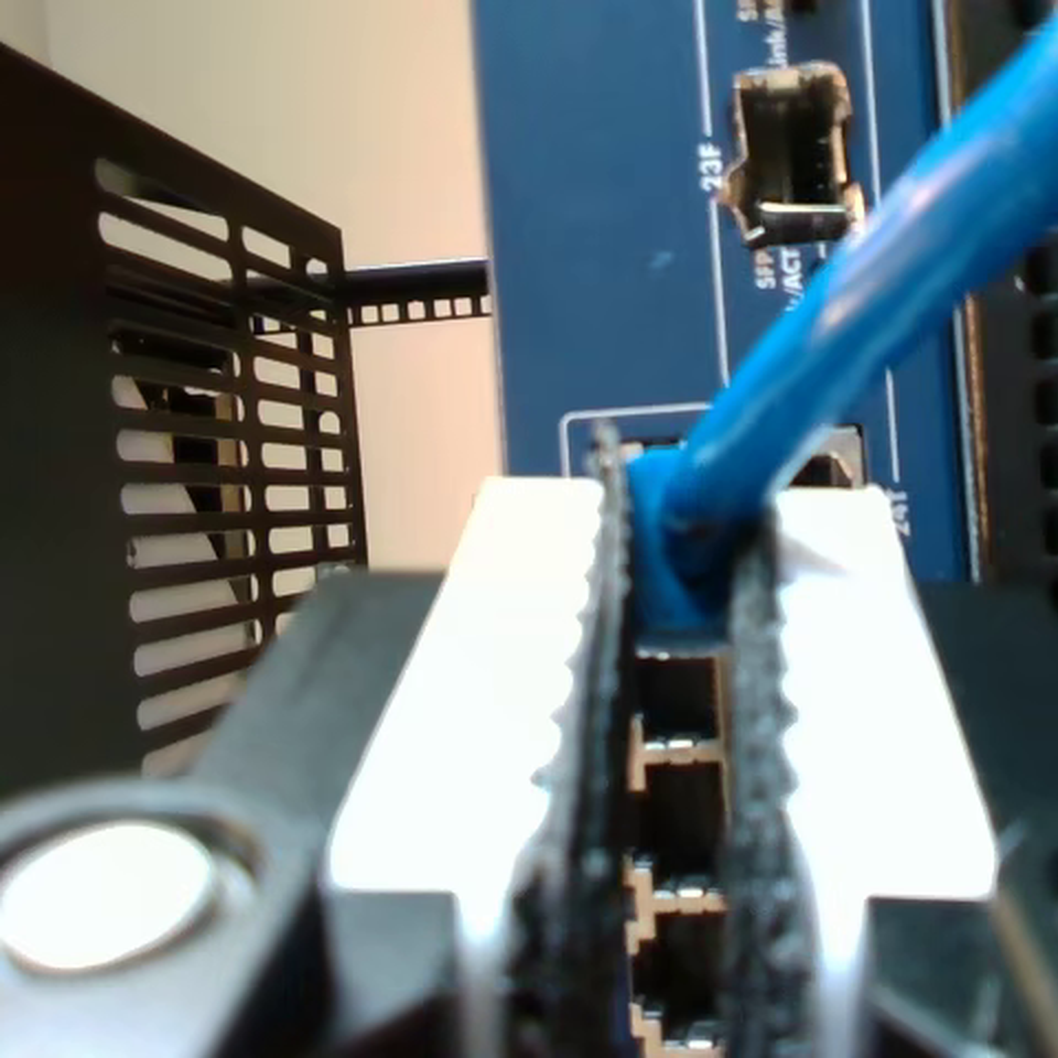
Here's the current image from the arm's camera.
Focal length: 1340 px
Operator: what is distance of the small metal-rimmed port at [794, 150] to the camera
No need to be exact.
Robot: 135 mm
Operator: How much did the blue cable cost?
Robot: Can't tell from the photo.
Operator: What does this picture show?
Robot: A gripper with two jaws holds the end of a blue cable in front of a blue panel with metal-rimmed ports, with a black slotted metal piece to the left.
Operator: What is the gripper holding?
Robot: It is holding the end of a blue cable.
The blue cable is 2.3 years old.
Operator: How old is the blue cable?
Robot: The blue cable is 2.3 years old.
